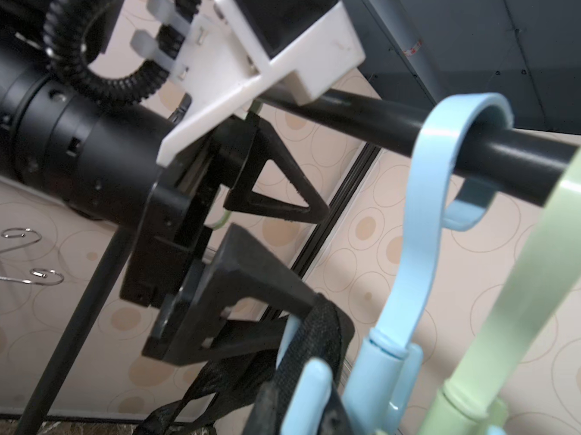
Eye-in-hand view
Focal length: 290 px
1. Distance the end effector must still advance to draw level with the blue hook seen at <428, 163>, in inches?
0.3in
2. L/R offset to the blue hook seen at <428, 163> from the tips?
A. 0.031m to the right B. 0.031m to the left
A. 0.031m to the right
